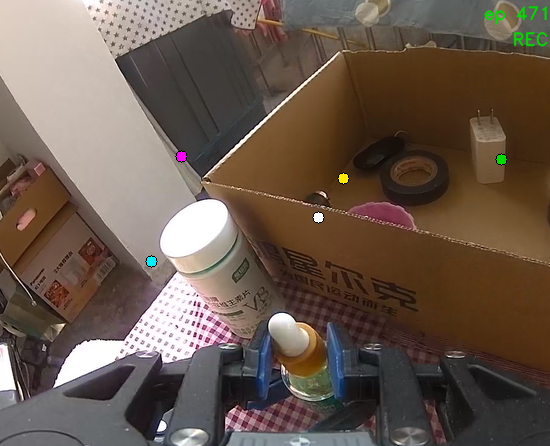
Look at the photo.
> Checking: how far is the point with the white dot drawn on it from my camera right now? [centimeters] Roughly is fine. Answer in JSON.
{"result_cm": 20}
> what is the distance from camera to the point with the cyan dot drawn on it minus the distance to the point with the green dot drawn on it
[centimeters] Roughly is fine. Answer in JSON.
{"result_cm": 76}
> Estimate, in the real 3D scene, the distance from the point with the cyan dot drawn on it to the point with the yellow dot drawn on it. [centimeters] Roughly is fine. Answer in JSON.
{"result_cm": 81}
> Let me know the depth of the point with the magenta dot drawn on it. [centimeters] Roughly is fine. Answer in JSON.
{"result_cm": 115}
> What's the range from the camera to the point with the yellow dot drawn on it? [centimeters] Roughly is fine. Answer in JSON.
{"result_cm": 37}
